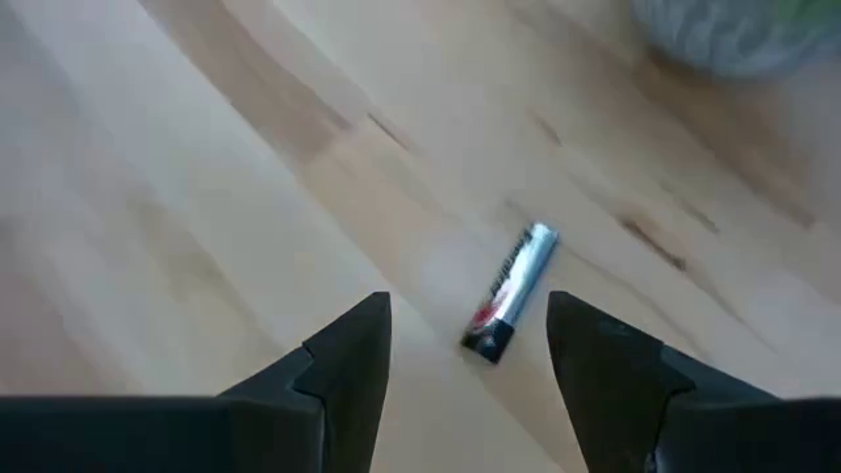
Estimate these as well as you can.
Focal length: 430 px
What's the biggest dimension of the battery? Use mm. Number only.
52
i need the depth for the battery
Use mm. Number only.
140
